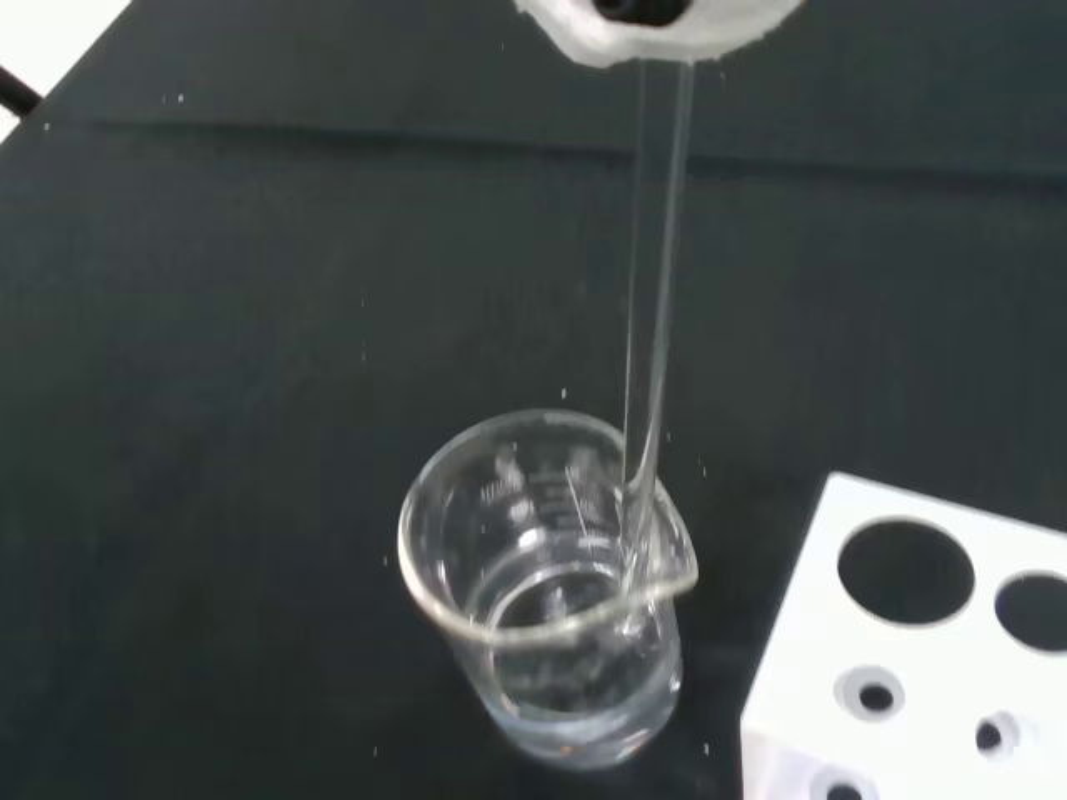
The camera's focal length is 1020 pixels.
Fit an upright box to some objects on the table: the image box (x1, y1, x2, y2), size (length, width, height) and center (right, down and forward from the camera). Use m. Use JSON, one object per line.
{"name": "clear glass beaker", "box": [398, 410, 697, 768], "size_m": [0.066, 0.065, 0.097], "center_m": [0.007, 0.060, 0.293]}

